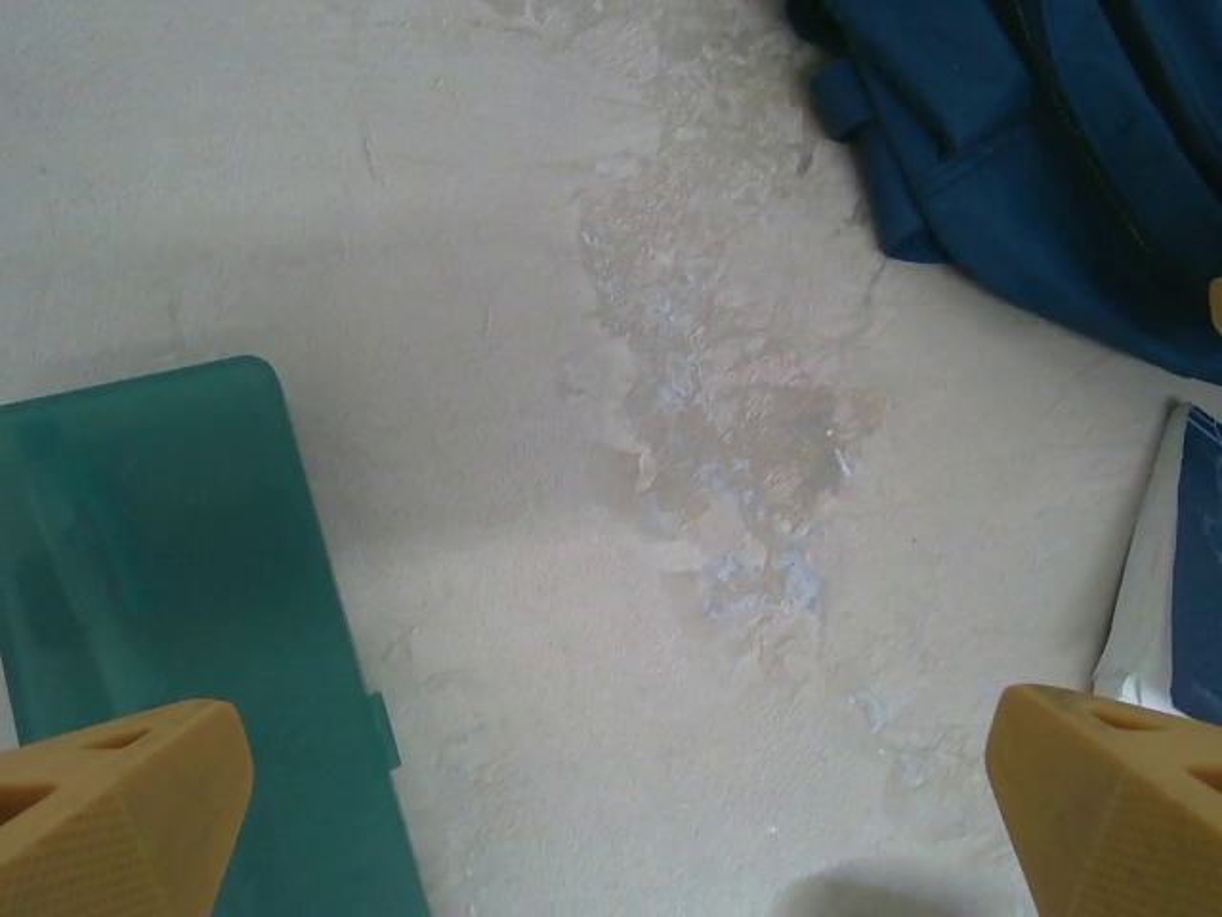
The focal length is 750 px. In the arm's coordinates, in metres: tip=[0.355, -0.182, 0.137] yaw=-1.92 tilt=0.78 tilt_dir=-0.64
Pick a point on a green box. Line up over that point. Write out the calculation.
Green box: pixel (174, 612)
Spot straight below the gripper: (489, 697)
Gap right in the image ≈ -0.076 m
Gap up in the image ≈ 0.018 m
Image right, in the arm's axes = (cos(yaw), sin(yaw)) = (cos(-1.92), sin(-1.92)) = (-0.342, -0.940)
Image up, in the arm's axes = (-sin(yaw), cos(yaw)) = (0.940, -0.342)
Move = gap right × image right + gap up × image up = -0.076 × (-0.342, -0.940) + 0.018 × (0.940, -0.342) = (0.043, 0.065) m
Goal = tip + move = (0.355, -0.182) + (0.043, 0.065) = (0.398, -0.117) m
Distance to move = √(0.043² + 0.065²) = 0.078 m
Lined up already (within 0.02 m)? 0.078 ≥ 0.02, so no
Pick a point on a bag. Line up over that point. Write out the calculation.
Bag: pixel (1032, 153)
Spot straight below the gripper: (489, 697)
Gap right in the image ≈ 0.168 m
Gap up in the image ≈ 0.174 m
Image right, in the arm's axes = (cos(yaw), sin(yaw)) = (cos(-1.92), sin(-1.92)) = (-0.342, -0.940)
Image up, in the arm's axes = (-sin(yaw), cos(yaw)) = (0.940, -0.342)
Move = gap right × image right + gap up × image up = 0.168 × (-0.342, -0.940) + 0.174 × (0.940, -0.342) = (0.106, -0.217) m
Goal = tip + move = (0.355, -0.182) + (0.106, -0.217) = (0.461, -0.399) m
Distance to move = √(0.106² + (-0.217)²) = 0.242 m
Lined up already (within 0.02 m)? 0.242 ≥ 0.02, so no
